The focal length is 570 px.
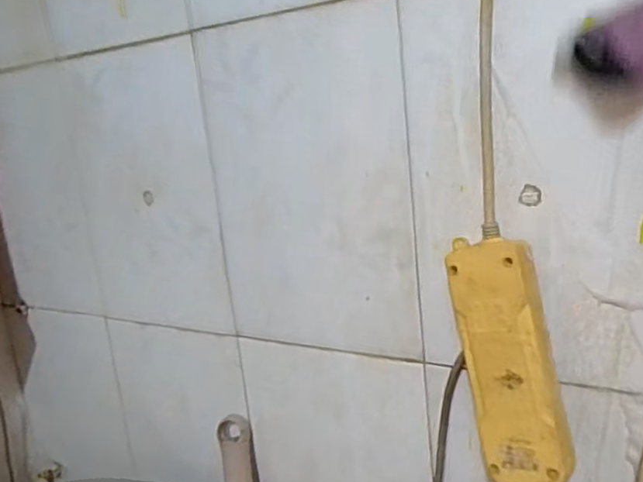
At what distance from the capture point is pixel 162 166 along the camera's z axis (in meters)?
0.58

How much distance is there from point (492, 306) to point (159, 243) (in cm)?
36.5

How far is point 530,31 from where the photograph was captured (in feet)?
1.22

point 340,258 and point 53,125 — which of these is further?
point 53,125

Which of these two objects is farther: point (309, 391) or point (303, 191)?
point (309, 391)

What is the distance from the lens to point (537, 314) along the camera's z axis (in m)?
0.38

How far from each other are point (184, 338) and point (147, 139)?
0.23m

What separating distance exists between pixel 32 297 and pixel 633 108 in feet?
2.28

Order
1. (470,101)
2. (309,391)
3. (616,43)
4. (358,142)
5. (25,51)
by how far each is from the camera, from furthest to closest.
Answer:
(25,51) > (309,391) > (358,142) > (470,101) > (616,43)

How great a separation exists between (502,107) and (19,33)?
53.5 cm

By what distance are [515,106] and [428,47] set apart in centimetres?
7.7

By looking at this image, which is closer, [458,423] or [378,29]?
[378,29]

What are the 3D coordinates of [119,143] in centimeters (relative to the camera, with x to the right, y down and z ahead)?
(-21.4, -10.4, 59.4)

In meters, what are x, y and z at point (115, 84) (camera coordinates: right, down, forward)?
(-0.210, -0.161, 0.570)

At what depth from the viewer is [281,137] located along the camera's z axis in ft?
1.62

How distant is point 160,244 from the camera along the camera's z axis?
0.61 metres

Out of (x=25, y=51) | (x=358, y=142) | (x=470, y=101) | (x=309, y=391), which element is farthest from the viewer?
(x=25, y=51)

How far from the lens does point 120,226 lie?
2.062 ft

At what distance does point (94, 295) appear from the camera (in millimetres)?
667

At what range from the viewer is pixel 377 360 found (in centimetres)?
50.9

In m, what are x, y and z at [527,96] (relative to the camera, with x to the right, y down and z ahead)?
(0.140, -0.099, 0.385)

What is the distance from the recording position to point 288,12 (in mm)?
461

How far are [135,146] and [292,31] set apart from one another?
0.22 metres
